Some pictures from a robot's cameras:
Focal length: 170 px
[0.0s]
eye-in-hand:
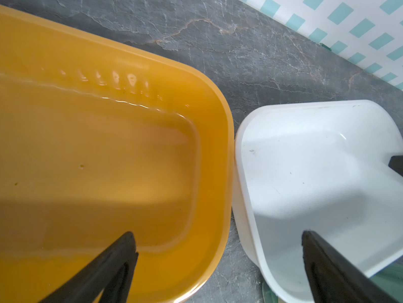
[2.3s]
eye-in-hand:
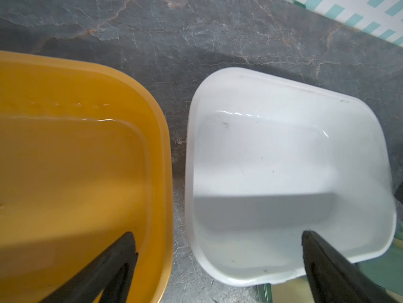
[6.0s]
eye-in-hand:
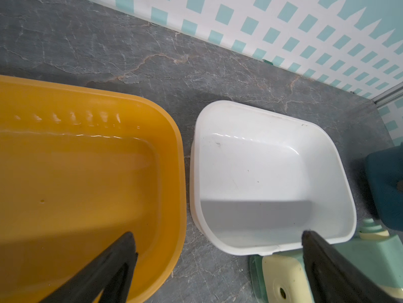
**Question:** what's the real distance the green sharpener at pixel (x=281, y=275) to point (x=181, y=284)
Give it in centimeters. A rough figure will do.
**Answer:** ~11 cm

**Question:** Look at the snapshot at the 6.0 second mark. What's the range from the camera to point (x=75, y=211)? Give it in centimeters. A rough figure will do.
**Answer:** ~18 cm

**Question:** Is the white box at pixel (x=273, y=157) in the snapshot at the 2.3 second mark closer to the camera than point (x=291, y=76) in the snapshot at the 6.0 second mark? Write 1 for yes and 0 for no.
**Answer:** 1

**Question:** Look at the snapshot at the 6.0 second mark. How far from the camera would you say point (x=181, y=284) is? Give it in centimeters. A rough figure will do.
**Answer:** ~19 cm

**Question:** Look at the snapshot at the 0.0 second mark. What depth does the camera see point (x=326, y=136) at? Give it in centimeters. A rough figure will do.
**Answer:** ~26 cm

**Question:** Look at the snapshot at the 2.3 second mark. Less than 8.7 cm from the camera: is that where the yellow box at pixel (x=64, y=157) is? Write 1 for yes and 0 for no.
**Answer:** 0

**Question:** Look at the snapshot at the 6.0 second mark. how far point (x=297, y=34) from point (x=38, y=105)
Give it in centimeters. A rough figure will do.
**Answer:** ~47 cm

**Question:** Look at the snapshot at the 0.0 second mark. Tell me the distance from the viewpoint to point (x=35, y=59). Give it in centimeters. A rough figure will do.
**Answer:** ~14 cm

